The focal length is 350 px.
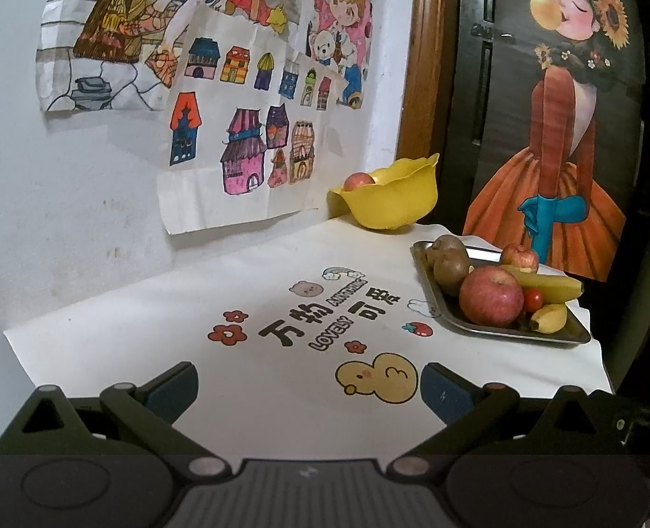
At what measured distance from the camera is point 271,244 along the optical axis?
501 millimetres

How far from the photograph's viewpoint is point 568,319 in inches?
14.38

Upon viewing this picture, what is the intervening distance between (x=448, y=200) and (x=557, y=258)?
16.76 inches

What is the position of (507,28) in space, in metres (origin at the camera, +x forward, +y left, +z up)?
(0.762, -0.554, 0.710)

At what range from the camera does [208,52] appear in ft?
1.044

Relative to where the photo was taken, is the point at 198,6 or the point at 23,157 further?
the point at 198,6

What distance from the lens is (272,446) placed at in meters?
0.176

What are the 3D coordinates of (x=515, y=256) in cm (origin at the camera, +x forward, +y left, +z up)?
(46.6, -28.6, 1.4)

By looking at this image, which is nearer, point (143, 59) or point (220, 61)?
point (143, 59)

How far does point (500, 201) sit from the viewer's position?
94.5 centimetres

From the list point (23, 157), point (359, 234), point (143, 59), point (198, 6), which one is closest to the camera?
point (23, 157)

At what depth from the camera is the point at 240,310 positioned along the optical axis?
31.3cm

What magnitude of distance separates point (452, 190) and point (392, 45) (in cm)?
45.4

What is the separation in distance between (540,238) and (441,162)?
40.0 centimetres

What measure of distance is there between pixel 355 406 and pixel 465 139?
916 mm

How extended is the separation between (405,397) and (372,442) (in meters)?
0.054

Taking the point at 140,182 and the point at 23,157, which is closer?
the point at 23,157

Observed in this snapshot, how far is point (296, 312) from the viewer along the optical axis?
0.327 meters

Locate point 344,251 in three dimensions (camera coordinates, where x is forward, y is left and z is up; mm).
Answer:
(521, -30, 19)

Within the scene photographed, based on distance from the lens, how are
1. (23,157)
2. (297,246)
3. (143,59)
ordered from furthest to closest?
1. (297,246)
2. (143,59)
3. (23,157)

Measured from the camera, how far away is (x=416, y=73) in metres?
0.708

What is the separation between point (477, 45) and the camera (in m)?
0.806

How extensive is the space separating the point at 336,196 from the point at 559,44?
2.946 feet
